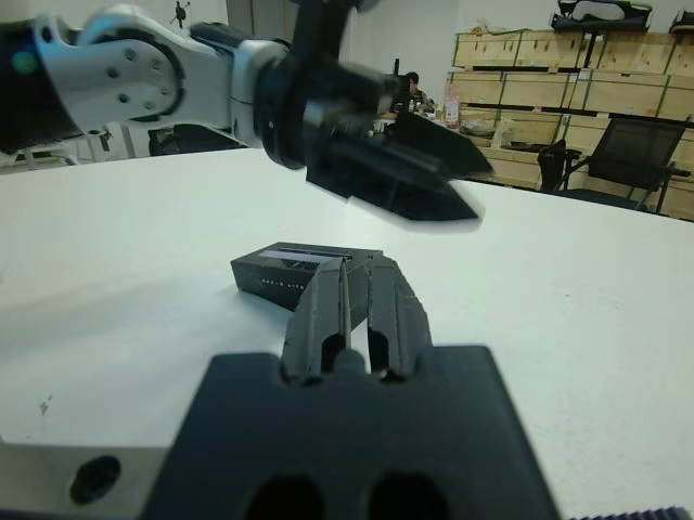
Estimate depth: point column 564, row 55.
Depth: 2.38 m.
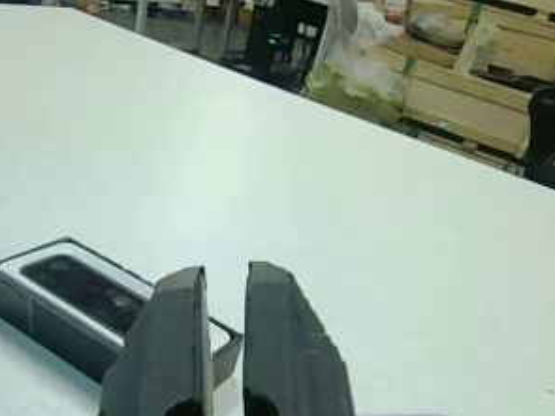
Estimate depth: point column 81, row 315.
Depth: 0.21 m.
